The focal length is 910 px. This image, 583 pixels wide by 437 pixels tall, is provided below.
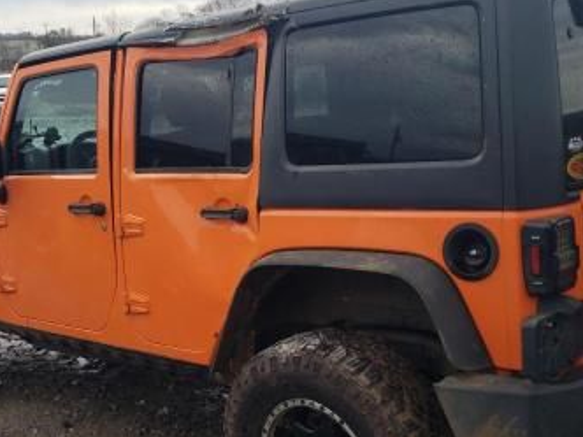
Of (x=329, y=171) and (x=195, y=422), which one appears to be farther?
(x=195, y=422)

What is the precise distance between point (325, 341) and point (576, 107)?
115 centimetres

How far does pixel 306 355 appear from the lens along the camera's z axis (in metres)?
3.15

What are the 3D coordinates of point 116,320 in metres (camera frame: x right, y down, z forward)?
(-0.80, 0.46, 4.10)

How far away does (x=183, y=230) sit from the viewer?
371cm

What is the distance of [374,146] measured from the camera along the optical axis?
312cm

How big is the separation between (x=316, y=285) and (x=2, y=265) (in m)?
1.95

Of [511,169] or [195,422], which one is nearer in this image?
[511,169]

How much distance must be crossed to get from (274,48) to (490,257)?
1171mm

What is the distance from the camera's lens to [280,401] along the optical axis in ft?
10.6

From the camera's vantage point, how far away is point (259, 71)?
11.3 feet

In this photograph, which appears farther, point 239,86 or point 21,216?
point 21,216

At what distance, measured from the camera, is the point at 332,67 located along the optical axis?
3238 millimetres

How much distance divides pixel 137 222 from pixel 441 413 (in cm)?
157

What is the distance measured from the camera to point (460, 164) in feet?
9.46

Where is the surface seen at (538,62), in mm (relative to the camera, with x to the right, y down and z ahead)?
(753, -477, 2795)

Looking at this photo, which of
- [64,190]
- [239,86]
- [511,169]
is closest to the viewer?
[511,169]

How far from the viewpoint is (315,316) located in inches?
140

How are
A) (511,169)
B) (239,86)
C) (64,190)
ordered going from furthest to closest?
(64,190) > (239,86) > (511,169)

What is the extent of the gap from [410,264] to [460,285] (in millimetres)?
183

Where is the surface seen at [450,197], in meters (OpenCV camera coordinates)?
(0.51, -0.07, 2.90)

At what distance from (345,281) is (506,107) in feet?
3.09

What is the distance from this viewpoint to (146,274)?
390 cm
